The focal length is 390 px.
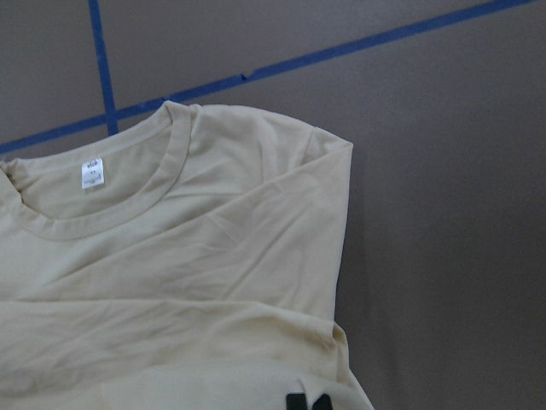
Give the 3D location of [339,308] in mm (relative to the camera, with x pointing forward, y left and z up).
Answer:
(302, -50, -80)

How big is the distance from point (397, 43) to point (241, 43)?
13.6 cm

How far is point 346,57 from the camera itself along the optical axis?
1.105 feet

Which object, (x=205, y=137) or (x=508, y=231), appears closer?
(x=508, y=231)

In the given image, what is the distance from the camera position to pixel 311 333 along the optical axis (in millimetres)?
298

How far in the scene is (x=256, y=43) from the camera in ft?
1.156

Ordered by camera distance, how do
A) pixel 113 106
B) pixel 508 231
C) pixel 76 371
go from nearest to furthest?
pixel 508 231
pixel 76 371
pixel 113 106

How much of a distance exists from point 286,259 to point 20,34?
1.146ft

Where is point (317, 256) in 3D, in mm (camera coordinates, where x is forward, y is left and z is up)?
(309, -34, -41)

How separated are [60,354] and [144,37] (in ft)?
0.946

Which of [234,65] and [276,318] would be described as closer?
[276,318]

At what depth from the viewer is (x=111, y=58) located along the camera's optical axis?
37.3 cm

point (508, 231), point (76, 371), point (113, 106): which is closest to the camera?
point (508, 231)

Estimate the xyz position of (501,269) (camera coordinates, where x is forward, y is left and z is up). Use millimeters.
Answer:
(289, -167, -48)

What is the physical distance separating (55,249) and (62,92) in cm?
15.0

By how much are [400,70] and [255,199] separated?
0.161 meters

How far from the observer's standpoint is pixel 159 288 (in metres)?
0.322

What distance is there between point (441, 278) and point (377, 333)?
0.207ft

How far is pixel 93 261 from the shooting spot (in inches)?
13.13

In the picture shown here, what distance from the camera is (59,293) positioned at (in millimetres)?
329

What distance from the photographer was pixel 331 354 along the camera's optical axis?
292 millimetres

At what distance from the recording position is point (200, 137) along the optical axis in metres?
0.341
